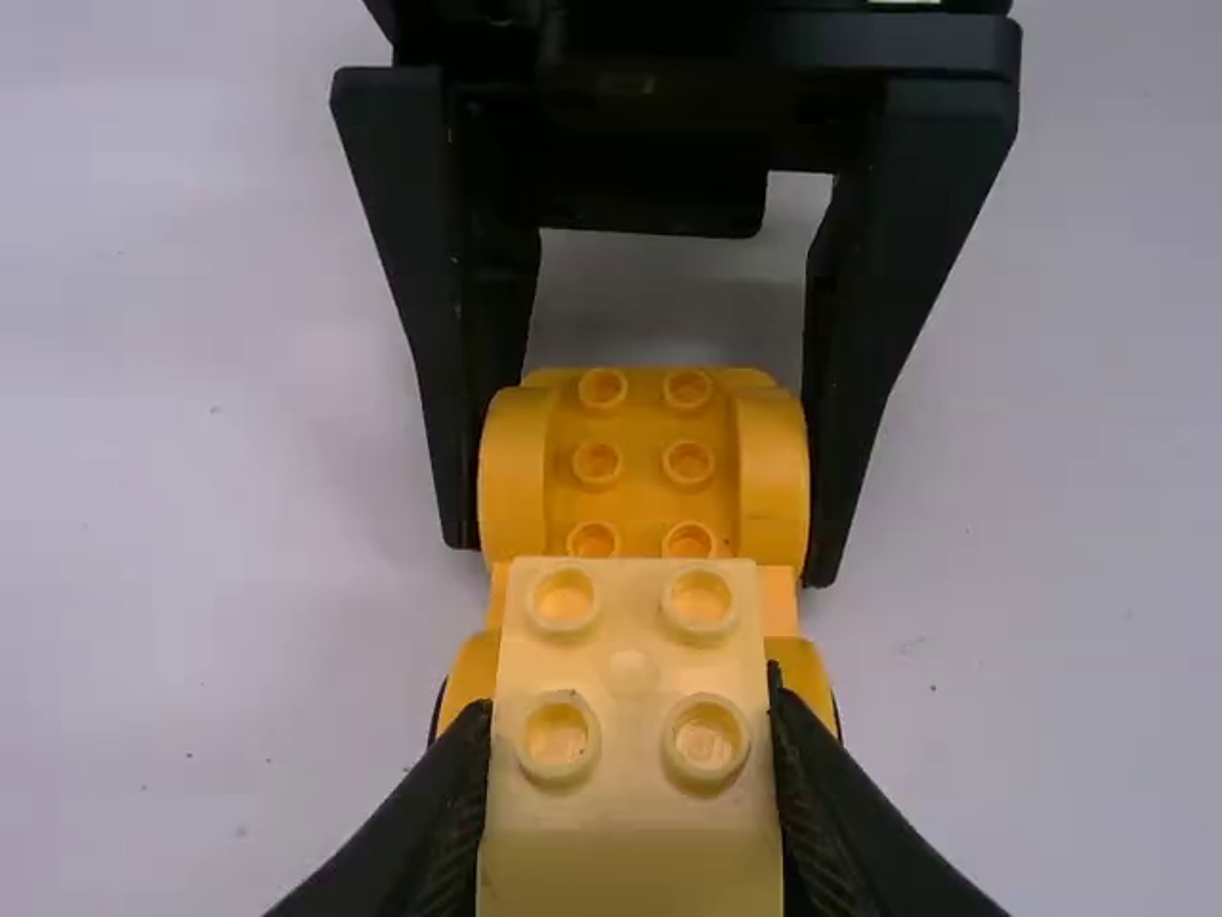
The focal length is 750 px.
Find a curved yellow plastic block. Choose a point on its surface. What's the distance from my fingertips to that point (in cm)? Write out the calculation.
Where the fingertips would meet: at (631, 736), depth ≈ 9.5 cm
Curved yellow plastic block: at (604, 463), depth ≈ 13.0 cm
Ahead = object depth - fingertip depth = 13.0 - 9.5 = 3.5 cm
Right of the fingertips ≈ -0.5 cm
Down from the fingertips ≈ -3.5 cm
Straight-line distance = √(ahead² + right² + down²) = √(3.5² + (-0.5)² + (-3.5)²) = 5.0 cm
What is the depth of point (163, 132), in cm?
22.0
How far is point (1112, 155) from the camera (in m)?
0.207
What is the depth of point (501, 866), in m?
0.079
